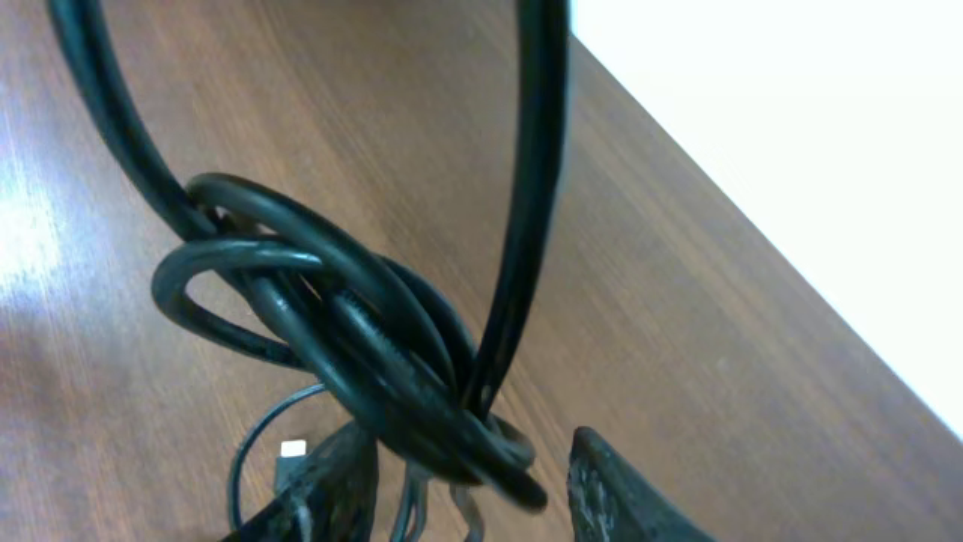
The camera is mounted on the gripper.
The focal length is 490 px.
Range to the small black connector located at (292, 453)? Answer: approximately 32 centimeters
